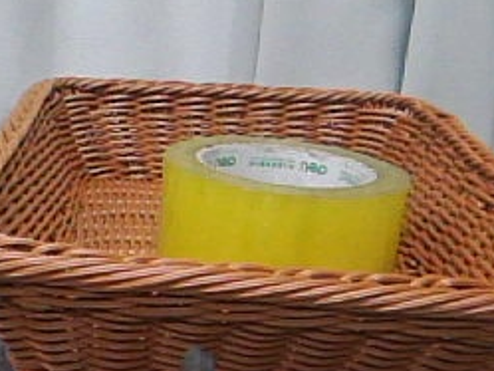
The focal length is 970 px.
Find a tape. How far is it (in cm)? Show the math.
Position in the image: (286, 199)
Edges: (162, 193), (403, 213)
Apparent span = sqrt((403 - 162)^2 + (213 - 193)^2) = 242 px
Actual span: about 10.4 cm
Depth = focal length * actual span / apparent span = 970 * 10.4 / 242 = 41.7 cm
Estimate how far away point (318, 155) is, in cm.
47.3
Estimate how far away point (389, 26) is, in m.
0.75
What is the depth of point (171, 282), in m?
0.29
